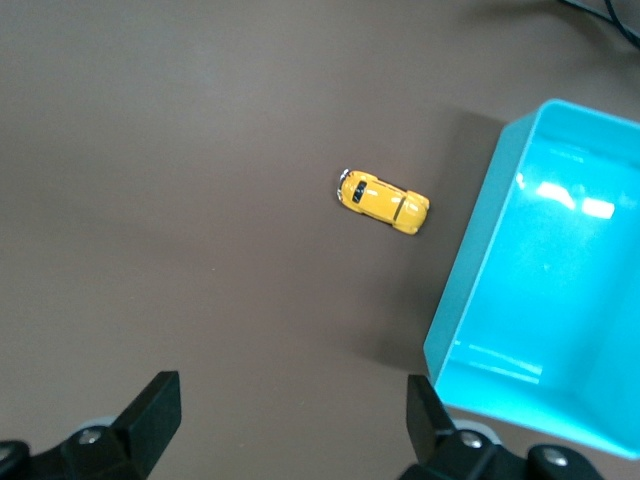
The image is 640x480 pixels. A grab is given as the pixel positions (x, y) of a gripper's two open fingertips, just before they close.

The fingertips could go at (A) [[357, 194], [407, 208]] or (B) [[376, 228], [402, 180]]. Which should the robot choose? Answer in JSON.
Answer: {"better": "B", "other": "too_narrow"}

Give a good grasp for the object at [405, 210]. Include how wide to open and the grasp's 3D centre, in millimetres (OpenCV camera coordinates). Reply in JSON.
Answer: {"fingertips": [[371, 225], [393, 177]], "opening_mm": 63, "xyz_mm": [72, -48, 465]}

